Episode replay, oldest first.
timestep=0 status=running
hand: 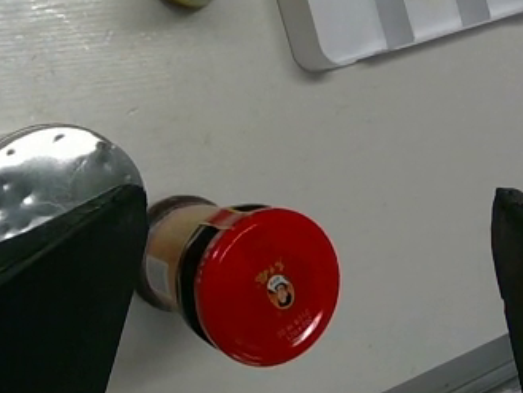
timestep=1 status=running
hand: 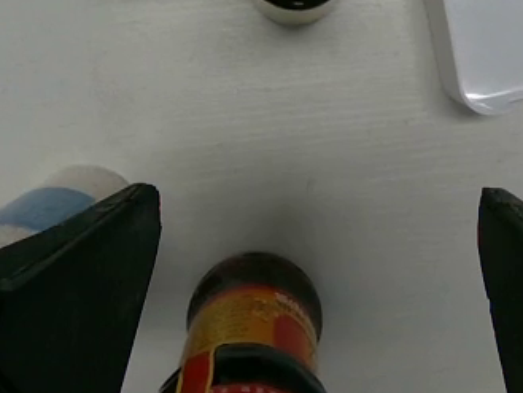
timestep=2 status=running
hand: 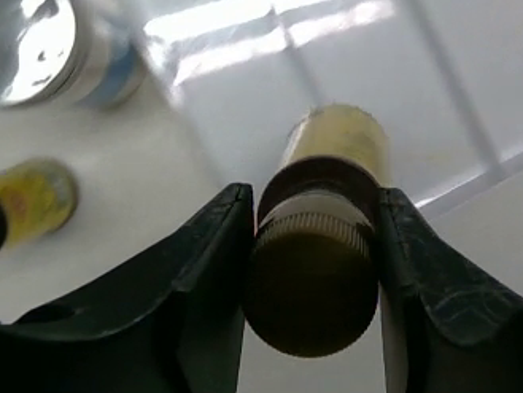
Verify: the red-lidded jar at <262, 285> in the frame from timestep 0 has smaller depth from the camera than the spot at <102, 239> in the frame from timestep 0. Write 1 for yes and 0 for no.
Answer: 0
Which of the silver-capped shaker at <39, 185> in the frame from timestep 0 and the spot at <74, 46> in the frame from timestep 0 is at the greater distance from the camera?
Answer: The spot at <74, 46> in the frame from timestep 0
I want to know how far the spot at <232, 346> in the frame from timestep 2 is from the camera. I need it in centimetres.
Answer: 12.7 cm
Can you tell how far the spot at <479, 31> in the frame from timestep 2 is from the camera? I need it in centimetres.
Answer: 38.6 cm
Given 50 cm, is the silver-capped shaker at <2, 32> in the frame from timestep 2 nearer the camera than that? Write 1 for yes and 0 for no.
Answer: 1
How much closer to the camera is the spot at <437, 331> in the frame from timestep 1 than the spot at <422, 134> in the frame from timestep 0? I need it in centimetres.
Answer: 13.5 cm
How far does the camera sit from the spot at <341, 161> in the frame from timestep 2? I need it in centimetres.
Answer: 15.2 cm
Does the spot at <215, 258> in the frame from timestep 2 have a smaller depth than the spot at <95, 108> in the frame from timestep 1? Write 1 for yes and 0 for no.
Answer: 1
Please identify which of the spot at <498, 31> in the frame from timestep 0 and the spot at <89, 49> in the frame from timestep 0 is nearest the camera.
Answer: The spot at <89, 49> in the frame from timestep 0
